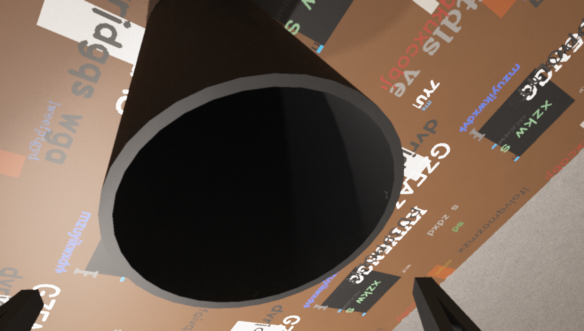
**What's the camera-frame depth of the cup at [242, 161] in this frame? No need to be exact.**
18 cm.

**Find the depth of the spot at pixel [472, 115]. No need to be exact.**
27 cm.

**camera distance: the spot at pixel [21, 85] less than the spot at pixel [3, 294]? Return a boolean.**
True

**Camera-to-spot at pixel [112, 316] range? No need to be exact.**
30 cm.

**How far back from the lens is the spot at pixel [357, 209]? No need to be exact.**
14 cm.

